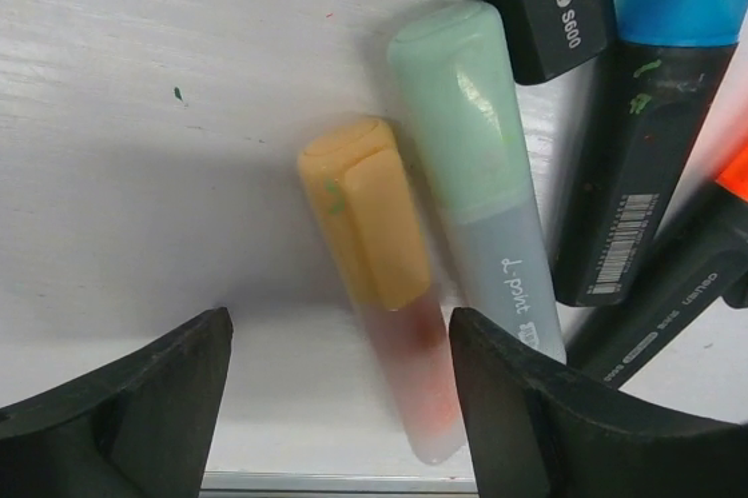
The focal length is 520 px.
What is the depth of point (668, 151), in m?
0.123
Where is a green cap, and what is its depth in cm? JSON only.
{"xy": [449, 59], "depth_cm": 10.1}
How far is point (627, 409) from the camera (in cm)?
7.6
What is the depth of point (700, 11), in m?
0.104
